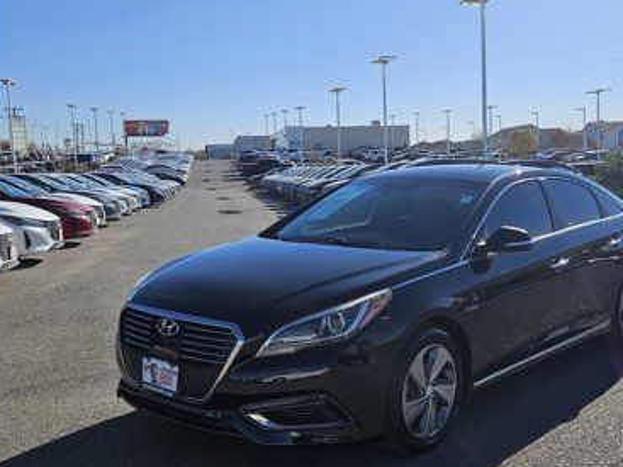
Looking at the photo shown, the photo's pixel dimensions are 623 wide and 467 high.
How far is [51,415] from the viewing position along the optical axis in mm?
5299

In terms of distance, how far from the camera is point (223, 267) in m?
4.78

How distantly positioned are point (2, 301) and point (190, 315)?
21.6 feet

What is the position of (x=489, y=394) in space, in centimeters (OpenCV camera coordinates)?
(121, 110, 529)

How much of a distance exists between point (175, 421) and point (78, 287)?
6915 mm

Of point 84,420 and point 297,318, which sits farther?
point 84,420

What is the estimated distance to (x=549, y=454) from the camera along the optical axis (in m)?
4.20

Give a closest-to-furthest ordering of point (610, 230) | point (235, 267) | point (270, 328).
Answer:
point (270, 328), point (235, 267), point (610, 230)

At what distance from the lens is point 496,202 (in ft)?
17.2

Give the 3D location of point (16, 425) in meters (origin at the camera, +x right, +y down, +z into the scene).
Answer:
(-1.82, 1.19, 5.13)

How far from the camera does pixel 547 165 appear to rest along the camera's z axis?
6199 millimetres

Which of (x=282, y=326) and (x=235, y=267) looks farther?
(x=235, y=267)

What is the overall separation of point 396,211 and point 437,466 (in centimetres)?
191

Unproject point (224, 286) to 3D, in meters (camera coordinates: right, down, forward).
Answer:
(-0.47, 0.29, 4.43)

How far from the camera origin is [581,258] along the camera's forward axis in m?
5.66

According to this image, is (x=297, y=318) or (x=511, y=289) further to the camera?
(x=511, y=289)

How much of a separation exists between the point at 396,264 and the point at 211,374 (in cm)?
122

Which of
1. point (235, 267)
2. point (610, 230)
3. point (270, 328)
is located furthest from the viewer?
point (610, 230)

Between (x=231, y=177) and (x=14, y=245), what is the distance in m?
52.6

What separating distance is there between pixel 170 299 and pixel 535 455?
2.16 meters

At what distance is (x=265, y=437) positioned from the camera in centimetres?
393

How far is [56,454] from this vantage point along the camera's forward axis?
15.0 feet

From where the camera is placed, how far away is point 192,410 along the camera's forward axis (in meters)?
4.12
